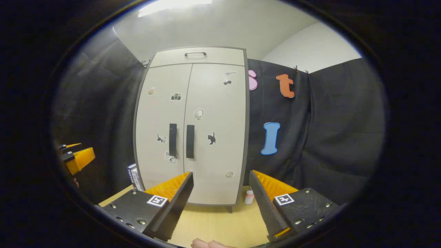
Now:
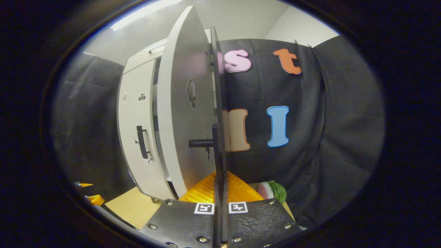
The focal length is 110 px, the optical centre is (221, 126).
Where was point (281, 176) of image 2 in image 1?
hidden
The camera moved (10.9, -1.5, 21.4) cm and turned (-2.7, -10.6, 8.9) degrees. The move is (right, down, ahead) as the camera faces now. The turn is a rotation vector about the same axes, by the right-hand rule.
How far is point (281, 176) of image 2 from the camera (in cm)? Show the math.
Match in image 1: hidden, so can't triangulate
Depth by eye ≈ 74.4 cm
